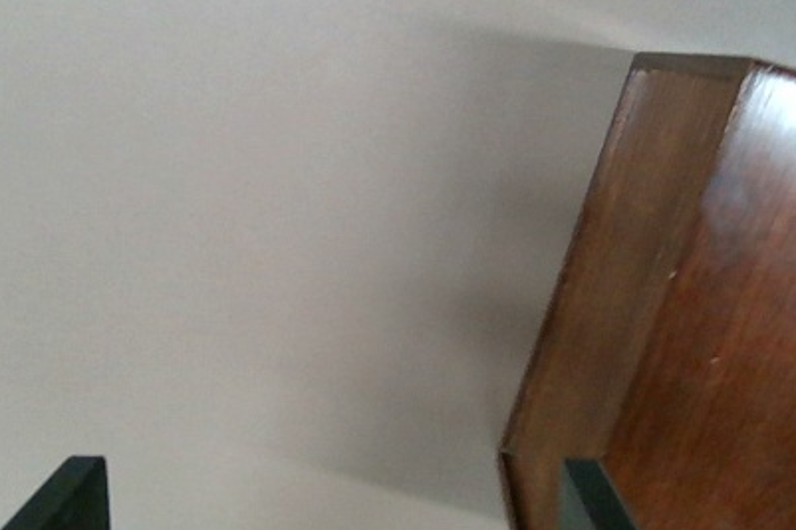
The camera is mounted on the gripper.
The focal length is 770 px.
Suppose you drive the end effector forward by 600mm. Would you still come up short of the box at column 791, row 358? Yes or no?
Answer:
no
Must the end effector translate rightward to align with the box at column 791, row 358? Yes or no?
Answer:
yes
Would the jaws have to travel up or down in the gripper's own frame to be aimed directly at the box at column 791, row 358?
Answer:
down
